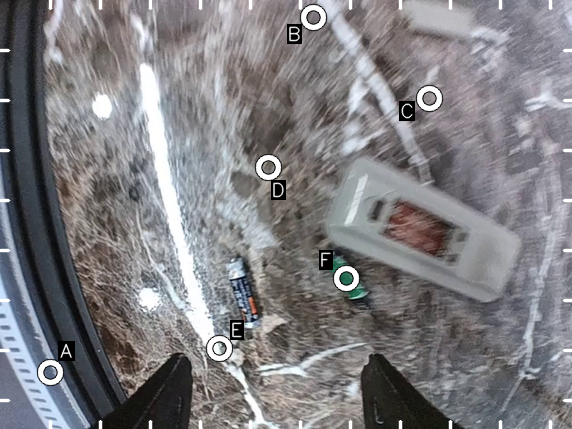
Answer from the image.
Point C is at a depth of 0.165 m.
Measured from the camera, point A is 0.182 m away.
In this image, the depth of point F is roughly 0.168 m.
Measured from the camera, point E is 0.182 m away.
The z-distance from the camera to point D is 0.170 m.
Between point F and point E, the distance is 0.092 m.
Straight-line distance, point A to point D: 0.241 m.
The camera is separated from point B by 0.160 m.
